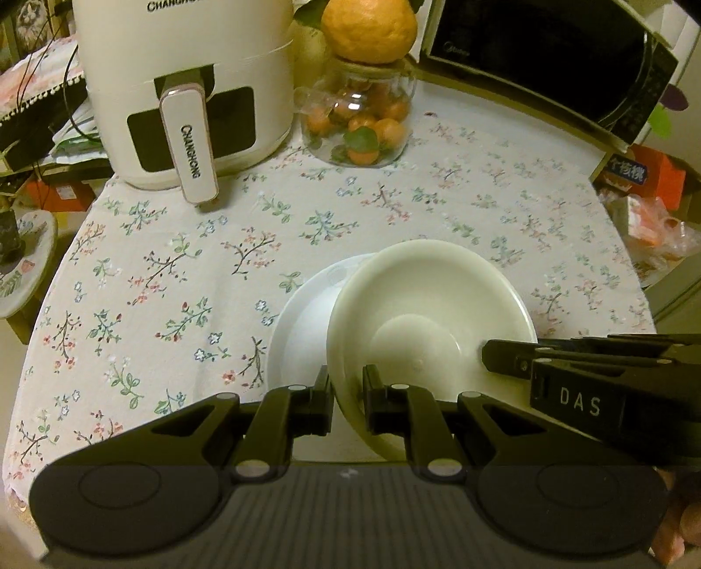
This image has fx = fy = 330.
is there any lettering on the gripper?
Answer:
Yes, it says DAS.
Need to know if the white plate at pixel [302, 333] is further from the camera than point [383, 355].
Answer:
yes
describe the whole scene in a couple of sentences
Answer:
A black gripper is over a table with a floral cloth, at a pale bowl that's tilted up on its side against a white plate. Behind them are a cream Changhong appliance with a front handle and a glass jar of orange fruit with a bigger one on top. A black-fronted microwave is at the top right, with a red box below it.
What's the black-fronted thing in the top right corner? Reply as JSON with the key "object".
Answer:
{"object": "microwave"}
